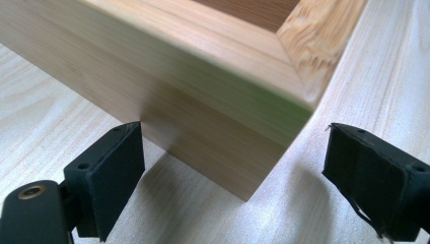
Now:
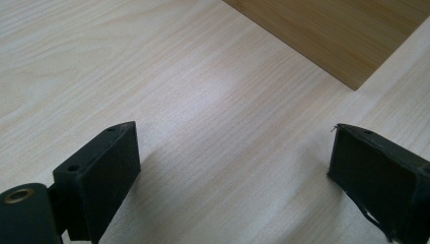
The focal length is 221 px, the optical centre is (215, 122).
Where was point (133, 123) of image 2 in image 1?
on the gripper
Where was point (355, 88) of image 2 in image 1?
[246, 198]
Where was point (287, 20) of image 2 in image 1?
[150, 130]
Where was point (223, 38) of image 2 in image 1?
hidden
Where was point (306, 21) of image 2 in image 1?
[166, 136]
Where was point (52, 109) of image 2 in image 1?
out of view
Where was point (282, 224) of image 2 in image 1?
out of view
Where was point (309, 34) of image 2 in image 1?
[176, 146]
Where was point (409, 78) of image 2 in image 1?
[304, 164]
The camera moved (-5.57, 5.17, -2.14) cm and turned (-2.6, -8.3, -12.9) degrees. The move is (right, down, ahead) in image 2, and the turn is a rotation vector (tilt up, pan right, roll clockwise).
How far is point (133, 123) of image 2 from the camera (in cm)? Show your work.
Match in image 1: it moves with the camera, so can't triangulate
Depth ≈ 8.7 cm
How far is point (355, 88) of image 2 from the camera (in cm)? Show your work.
Match in image 1: (246, 198)
Lens distortion: small
Corrected for the turn = (246, 198) rotated by (2.6, 8.3, 12.9) degrees = (261, 197)
Shift in y = 197 − 88 = 109 px
Pixels from centre = 197 − 122 = 75 px
Depth = (focal length × move down − pixels from centre × move ahead) ÷ shift = (221 × 5.17 − 75 × (-2.14)) ÷ 109 = (1142.57 − (-160.5)) ÷ 109 = 1303.07 ÷ 109 = 12.0 cm
